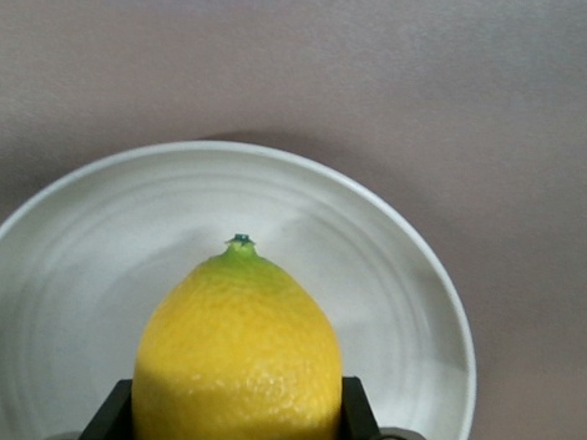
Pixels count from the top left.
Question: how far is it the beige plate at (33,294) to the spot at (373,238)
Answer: 13.1 centimeters

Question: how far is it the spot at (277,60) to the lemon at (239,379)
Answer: 11.4 centimeters

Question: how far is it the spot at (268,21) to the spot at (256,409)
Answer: 13.0 centimeters

